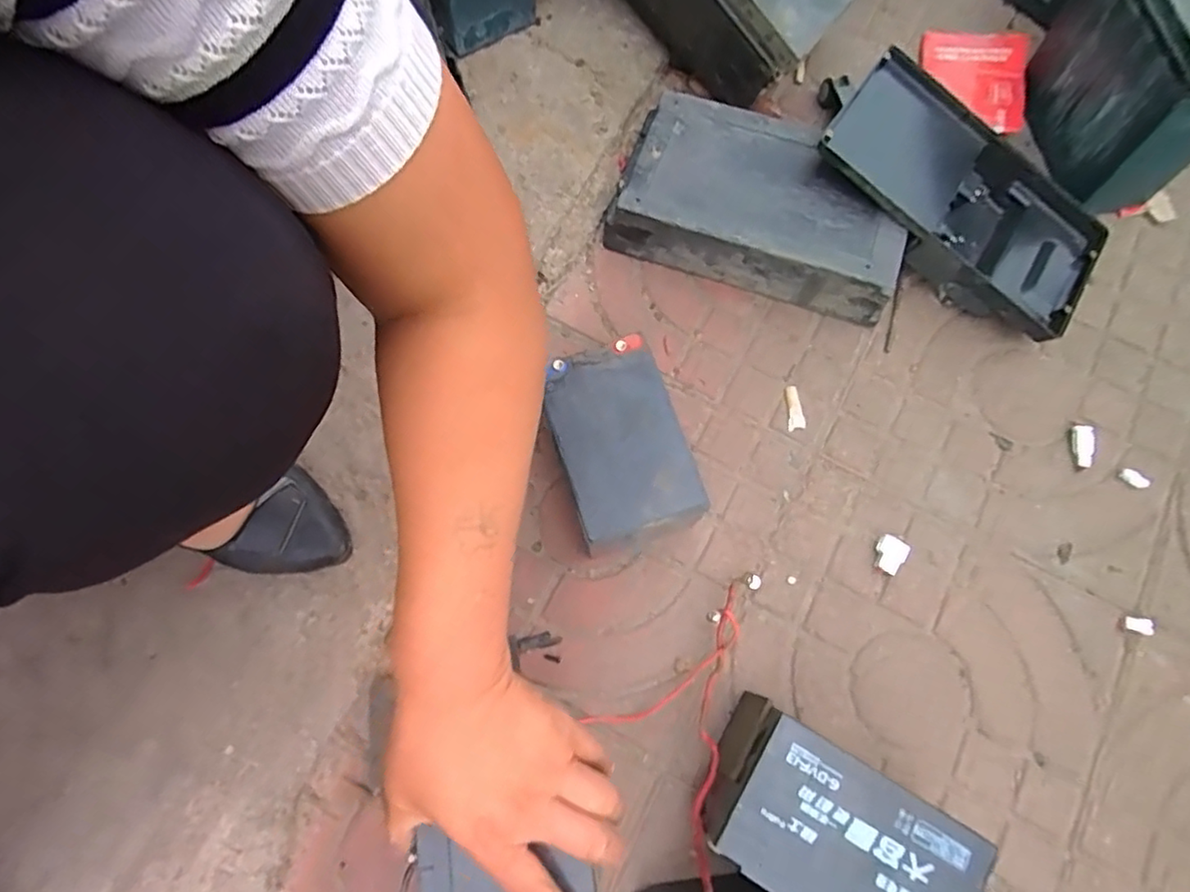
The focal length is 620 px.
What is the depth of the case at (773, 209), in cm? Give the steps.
Edges: (627, 164), (904, 247)
Real size ≈ 28.3 cm
Size in pixels = √((904 − 627)² + (247 − 164)²) = 289 px
Depth = focal length × real size / size in pixels = 620 × 28.3 / 289 = 60.7 cm
